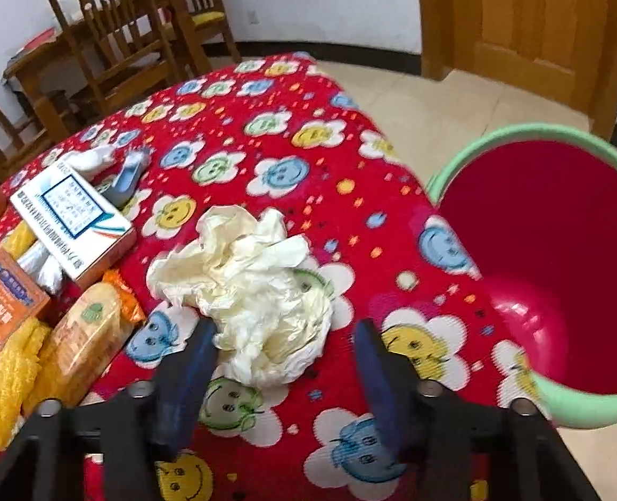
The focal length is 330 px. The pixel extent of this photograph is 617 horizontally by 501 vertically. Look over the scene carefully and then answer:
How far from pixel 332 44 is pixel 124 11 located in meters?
1.132

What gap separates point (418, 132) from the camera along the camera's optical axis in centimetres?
113.7

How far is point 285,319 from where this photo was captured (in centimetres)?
11.3

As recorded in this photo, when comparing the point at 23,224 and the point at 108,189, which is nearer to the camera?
the point at 23,224

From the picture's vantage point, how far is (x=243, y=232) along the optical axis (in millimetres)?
123

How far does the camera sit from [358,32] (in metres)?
1.419

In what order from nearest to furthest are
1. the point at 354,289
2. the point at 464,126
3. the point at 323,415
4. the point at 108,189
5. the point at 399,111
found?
the point at 323,415 < the point at 354,289 < the point at 108,189 < the point at 464,126 < the point at 399,111

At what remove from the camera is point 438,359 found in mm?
116

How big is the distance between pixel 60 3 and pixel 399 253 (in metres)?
1.297

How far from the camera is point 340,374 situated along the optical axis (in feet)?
0.392

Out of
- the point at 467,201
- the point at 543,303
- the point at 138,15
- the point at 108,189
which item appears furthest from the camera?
the point at 138,15

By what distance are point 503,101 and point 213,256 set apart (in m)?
1.577

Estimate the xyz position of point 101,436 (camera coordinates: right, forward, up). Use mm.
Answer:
(-45, 54, -42)

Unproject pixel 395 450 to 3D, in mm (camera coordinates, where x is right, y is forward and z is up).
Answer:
(21, 66, -48)

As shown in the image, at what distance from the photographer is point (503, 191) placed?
268mm

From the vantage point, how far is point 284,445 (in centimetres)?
10.4

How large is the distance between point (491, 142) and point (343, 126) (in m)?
0.133

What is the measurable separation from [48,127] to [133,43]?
1.465 ft

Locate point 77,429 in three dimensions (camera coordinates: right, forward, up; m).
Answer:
(-0.057, 0.058, -0.046)

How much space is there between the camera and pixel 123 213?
20.5 centimetres

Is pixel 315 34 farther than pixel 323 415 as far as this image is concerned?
Yes
